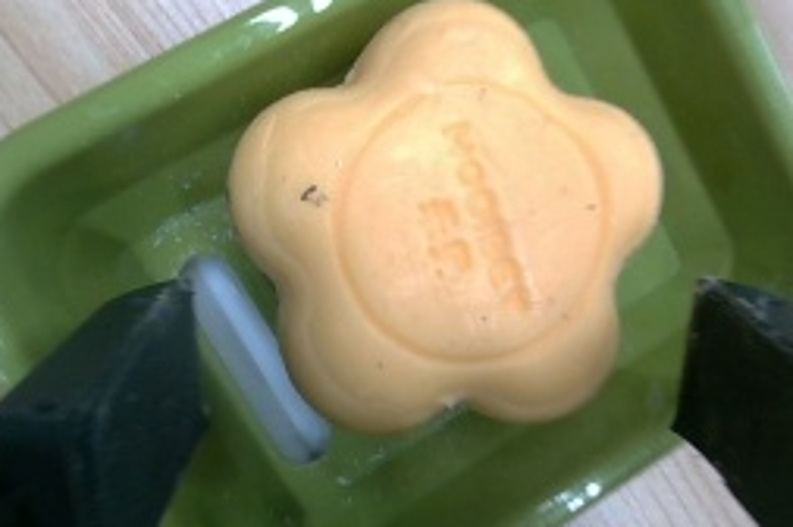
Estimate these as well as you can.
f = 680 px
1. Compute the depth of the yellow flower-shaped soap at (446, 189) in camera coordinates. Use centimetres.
7.2 centimetres
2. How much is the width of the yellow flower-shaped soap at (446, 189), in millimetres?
47 millimetres
